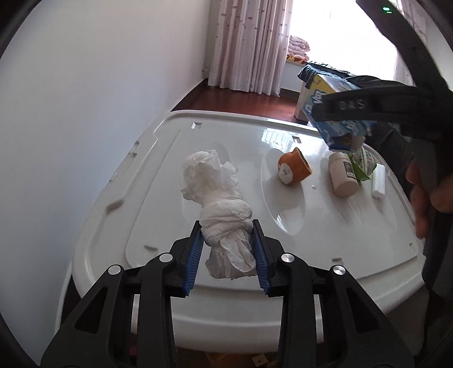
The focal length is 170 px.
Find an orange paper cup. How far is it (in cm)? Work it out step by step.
Position in the image: (293, 167)
Endpoints: (284, 153), (300, 182)
Size in pixels = sqrt((300 - 284)^2 + (182 - 153)^2) = 33 px
True size: about 5.1 cm
Depth = focal length * true size / size in pixels = 170 * 5.1 / 33 = 26.3 cm
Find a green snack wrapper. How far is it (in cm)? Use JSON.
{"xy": [362, 166], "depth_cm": 27.0}
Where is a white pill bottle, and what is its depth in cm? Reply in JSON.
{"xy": [342, 175], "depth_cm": 24.6}
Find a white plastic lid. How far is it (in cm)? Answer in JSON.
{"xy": [158, 175], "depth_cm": 24.6}
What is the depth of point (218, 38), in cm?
130.9
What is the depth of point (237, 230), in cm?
10.1
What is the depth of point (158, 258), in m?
0.07
